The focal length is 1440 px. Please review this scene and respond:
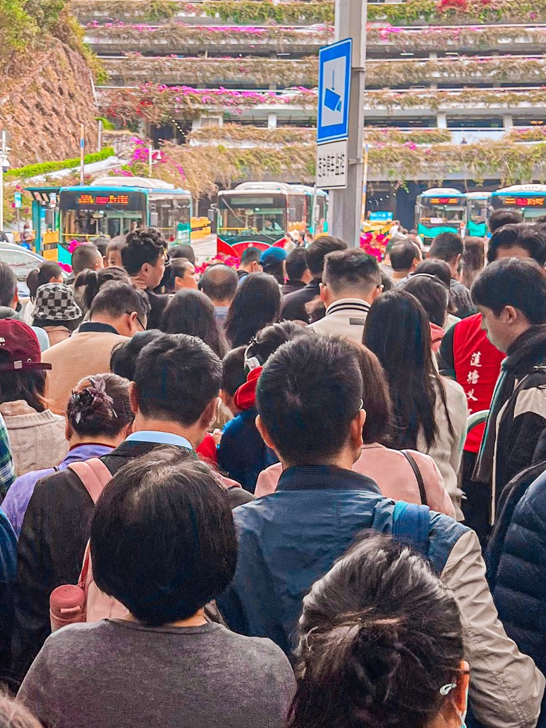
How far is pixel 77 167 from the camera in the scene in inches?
2740

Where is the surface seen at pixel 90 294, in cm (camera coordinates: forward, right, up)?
(707, -90, 34)

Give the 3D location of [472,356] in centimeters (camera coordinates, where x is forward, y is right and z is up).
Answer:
(618, 83, 3)

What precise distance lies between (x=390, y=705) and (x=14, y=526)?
204cm

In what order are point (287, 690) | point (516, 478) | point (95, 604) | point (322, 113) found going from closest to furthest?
point (287, 690) → point (95, 604) → point (516, 478) → point (322, 113)

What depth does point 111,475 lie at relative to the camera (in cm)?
330

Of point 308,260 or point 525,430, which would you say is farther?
point 308,260

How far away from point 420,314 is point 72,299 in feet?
8.74

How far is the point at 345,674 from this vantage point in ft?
6.04

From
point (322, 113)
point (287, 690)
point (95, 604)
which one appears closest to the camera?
point (287, 690)

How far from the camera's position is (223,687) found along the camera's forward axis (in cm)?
235

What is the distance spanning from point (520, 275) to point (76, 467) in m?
2.29

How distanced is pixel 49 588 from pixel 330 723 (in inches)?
65.7

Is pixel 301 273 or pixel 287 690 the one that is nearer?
pixel 287 690

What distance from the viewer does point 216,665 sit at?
236 centimetres

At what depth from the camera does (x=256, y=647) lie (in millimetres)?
2409

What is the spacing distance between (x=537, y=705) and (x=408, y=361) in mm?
2040

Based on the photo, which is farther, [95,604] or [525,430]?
[525,430]

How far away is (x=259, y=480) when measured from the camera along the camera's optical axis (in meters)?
3.70

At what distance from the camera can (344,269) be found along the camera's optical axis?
5863 millimetres

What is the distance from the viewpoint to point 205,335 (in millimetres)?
5463

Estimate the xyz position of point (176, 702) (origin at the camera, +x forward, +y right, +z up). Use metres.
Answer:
(2.34, -0.16, -0.55)

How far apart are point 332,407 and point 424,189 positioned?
73.6 m
